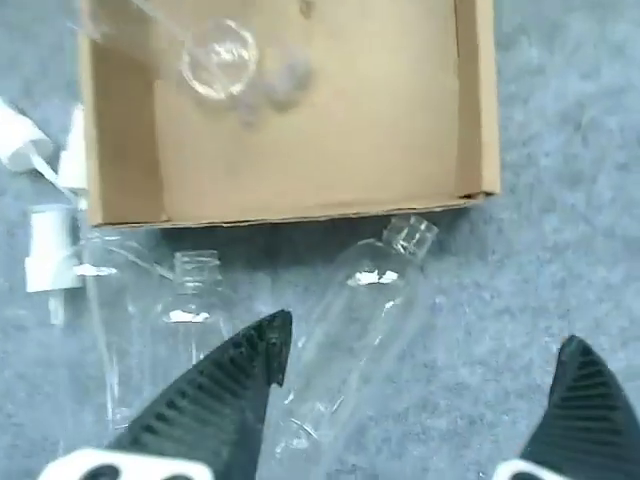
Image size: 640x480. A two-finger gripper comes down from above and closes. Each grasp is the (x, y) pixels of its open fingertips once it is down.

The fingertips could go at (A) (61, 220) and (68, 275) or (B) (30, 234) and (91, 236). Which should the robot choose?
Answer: B

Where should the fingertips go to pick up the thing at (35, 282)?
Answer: [[13, 254], [116, 250]]

